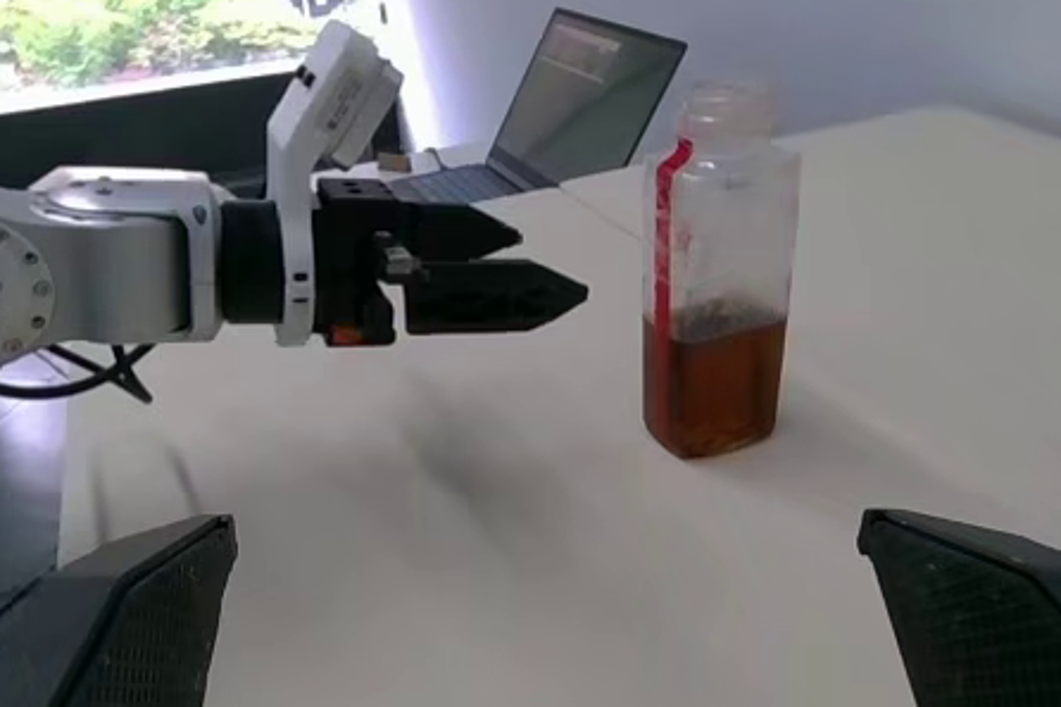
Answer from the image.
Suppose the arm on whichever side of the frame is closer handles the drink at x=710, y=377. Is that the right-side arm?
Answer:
yes
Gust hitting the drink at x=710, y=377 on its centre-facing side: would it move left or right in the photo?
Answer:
right
